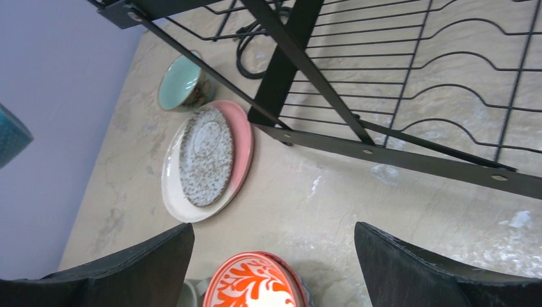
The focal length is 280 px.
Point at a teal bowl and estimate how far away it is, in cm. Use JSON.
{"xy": [183, 70], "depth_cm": 51.9}
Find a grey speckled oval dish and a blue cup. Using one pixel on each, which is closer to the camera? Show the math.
Grey speckled oval dish: pixel (206, 153), depth ≈ 45.2 cm
Blue cup: pixel (16, 135), depth ≈ 29.0 cm
Depths: 29.0 < 45.2
Answer: blue cup
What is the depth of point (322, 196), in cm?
32.4
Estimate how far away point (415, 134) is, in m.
0.277
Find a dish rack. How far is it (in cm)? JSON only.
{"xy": [399, 87], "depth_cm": 29.6}
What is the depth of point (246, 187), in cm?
39.7
